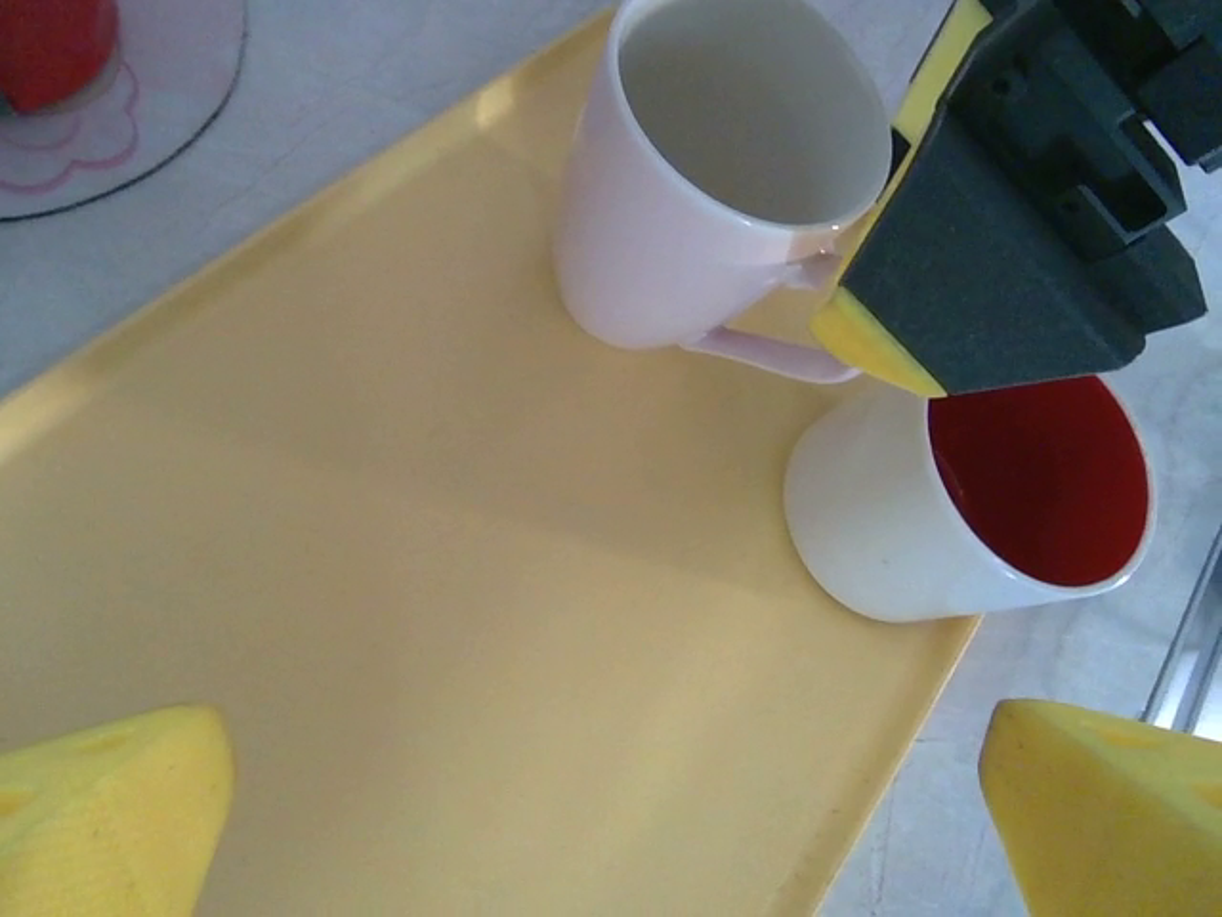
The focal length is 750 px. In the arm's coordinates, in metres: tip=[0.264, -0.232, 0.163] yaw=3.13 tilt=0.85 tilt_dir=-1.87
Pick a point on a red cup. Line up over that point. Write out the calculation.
Red cup: at (58, 42)
Spot straight below the gripper: (458, 741)
Gap right in the picture ≈ -0.133 m
Gap up in the picture ≈ 0.195 m
Picture right, in the arm's axes = (cos(yaw), sin(yaw)) = (cos(3.13), sin(3.13)) = (-1.000, 0.012)
Picture up, in the arm's axes = (-sin(yaw), cos(yaw)) = (-0.012, -1.000)
Move = gap right × picture right + gap up × picture up = -0.133 × (-1.000, 0.012) + 0.195 × (-0.012, -1.000) = (0.131, -0.197) m
Target = tip + move = (0.264, -0.232) + (0.131, -0.197) = (0.395, -0.429) m
Length of the move = √(0.131² + (-0.197)²) = 0.237 m
Lined up already (within 0.02 m)? 0.237 ≥ 0.02, so no
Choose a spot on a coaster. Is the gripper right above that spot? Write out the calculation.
Coaster: at (69, 153)
Spot straight below the gripper: (458, 741)
Gap right in the picture ≈ -0.133 m
Gap up in the picture ≈ 0.175 m
Picture right, in the arm's axes = (cos(yaw), sin(yaw)) = (cos(3.13), sin(3.13)) = (-1.000, 0.012)
Picture up, in the arm's axes = (-sin(yaw), cos(yaw)) = (-0.012, -1.000)
Move = gap right × picture right + gap up × picture up = -0.133 × (-1.000, 0.012) + 0.175 × (-0.012, -1.000) = (0.131, -0.177) m
Target = tip + move = (0.264, -0.232) + (0.131, -0.177) = (0.395, -0.409) m
Length of the move = √(0.131² + (-0.177)²) = 0.220 m
Lined up (within 0.02 m)? 0.220 ≥ 0.02, so no
